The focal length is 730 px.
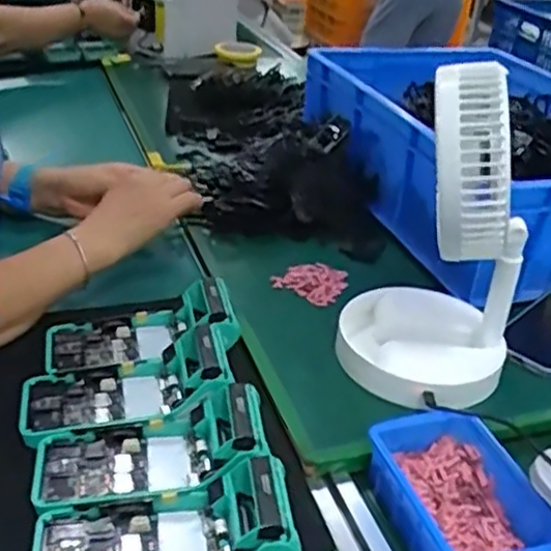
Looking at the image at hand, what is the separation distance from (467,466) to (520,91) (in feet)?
2.034

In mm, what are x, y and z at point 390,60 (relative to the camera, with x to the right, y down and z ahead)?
(166, -308, 1050)

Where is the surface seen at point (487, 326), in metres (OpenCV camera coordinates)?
(0.197, 0.048, 0.672)

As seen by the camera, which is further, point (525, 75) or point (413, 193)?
point (525, 75)

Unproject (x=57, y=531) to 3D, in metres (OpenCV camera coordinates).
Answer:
(-0.150, 0.176, 0.496)

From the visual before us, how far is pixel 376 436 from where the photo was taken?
1.834ft

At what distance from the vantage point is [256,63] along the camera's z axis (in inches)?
54.38

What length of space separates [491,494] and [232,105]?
2.537 feet

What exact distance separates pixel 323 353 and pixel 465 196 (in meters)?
0.232

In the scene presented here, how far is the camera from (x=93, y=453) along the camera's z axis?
558 mm

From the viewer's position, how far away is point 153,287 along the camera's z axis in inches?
32.05

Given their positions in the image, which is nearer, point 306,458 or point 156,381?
point 306,458

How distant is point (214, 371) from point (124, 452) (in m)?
0.093

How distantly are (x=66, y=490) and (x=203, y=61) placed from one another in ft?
3.255

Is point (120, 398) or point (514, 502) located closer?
point (514, 502)

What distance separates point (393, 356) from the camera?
669mm

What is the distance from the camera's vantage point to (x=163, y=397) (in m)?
0.614

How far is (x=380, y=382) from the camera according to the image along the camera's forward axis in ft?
2.145

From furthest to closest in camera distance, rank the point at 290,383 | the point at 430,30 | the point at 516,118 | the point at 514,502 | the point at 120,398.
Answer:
1. the point at 430,30
2. the point at 516,118
3. the point at 290,383
4. the point at 120,398
5. the point at 514,502

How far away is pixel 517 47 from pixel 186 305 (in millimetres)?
1483

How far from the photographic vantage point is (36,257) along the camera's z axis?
704 mm

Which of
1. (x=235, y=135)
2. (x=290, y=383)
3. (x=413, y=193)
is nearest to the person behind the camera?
(x=290, y=383)

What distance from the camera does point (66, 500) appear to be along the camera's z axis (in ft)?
1.689
